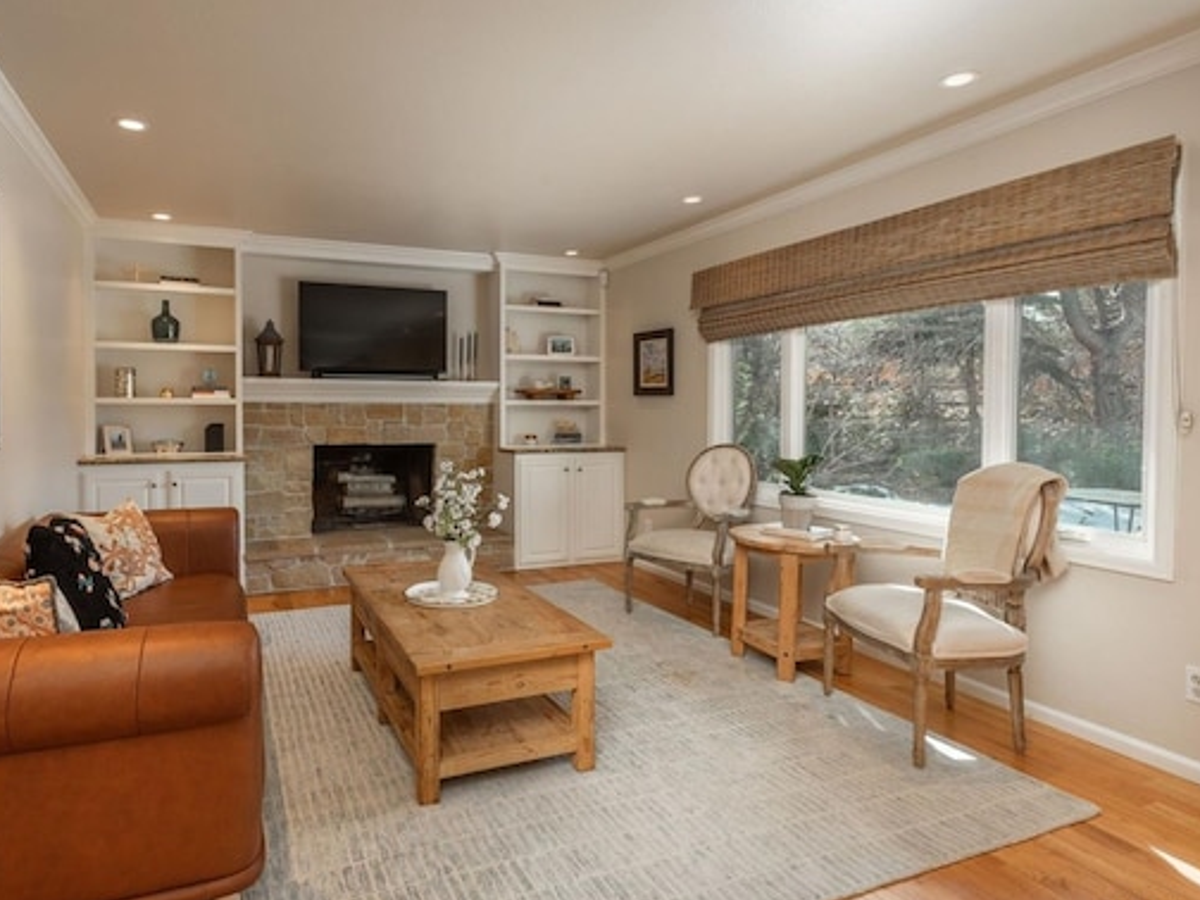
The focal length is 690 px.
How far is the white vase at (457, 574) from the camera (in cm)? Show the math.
Endpoints: (455, 541), (454, 600)
True size ~ 23.2 cm
Size in pixels = sqrt((455 - 454)**2 + (600 - 541)**2) = 59 px
Distance from the camera = focal length * true size / size in pixels = 690 * 23.2 / 59 = 271.3 cm
